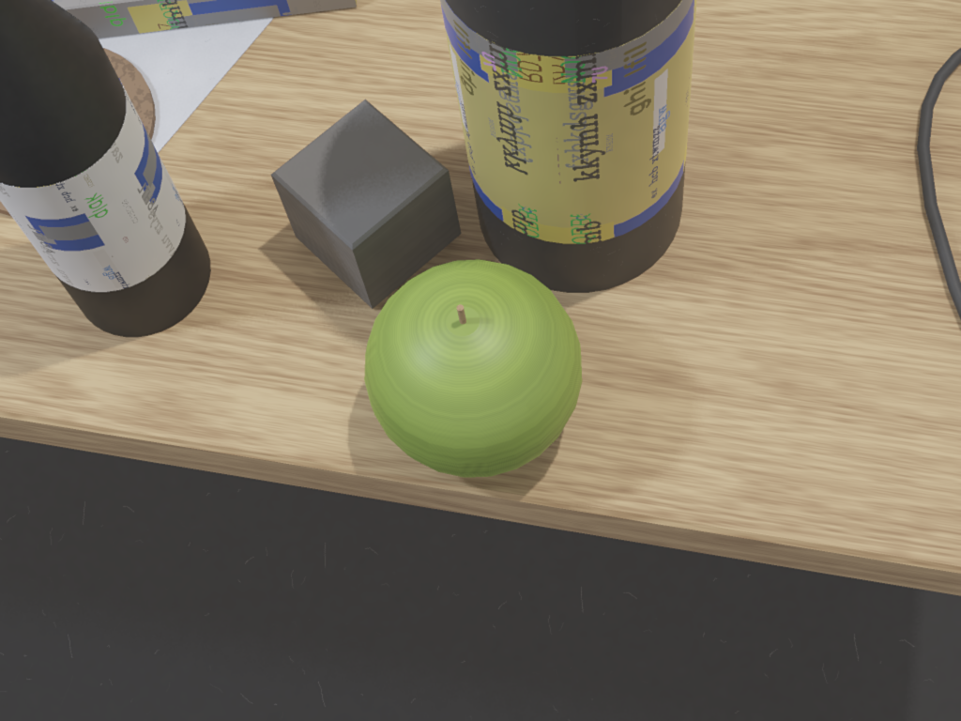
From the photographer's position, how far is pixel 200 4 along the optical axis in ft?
2.14

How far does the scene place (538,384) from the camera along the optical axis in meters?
0.50

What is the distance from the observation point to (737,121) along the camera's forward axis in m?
0.61

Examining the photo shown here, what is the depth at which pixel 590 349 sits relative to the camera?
57.1 centimetres

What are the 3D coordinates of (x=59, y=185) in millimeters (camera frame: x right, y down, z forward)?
(-148, -62, 492)

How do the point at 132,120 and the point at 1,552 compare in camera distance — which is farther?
the point at 1,552

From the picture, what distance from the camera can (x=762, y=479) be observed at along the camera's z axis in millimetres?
540

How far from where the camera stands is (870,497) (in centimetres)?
53.2

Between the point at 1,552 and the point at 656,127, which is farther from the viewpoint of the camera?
the point at 1,552

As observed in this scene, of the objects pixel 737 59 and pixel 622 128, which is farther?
pixel 737 59

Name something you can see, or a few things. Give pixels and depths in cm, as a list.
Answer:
- cube (369, 202): 55.2 cm

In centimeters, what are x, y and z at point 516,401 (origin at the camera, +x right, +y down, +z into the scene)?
(1.3, 1.4, 49.4)

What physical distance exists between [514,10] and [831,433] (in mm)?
218

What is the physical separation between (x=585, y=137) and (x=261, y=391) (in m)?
0.18

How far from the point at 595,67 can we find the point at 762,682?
2.869 feet

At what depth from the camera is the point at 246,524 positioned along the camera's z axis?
1323mm

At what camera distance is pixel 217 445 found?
568mm

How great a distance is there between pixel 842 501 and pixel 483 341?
0.15 m
